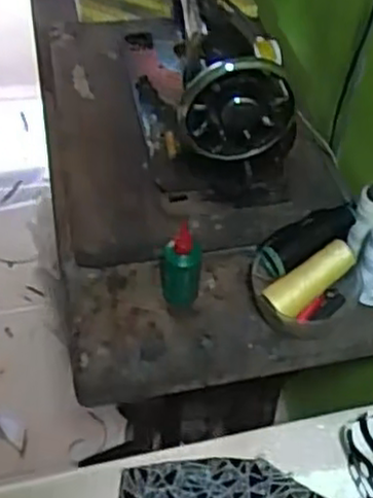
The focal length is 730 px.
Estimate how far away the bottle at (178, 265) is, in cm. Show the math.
Endpoints: (184, 222), (180, 309)
True size: about 9.8 cm
Apparent size = sqrt((184 - 180)^2 + (309 - 222)^2) = 87 px
Depth = focal length * true size / apparent size = 730 * 9.8 / 87 = 82.2 cm
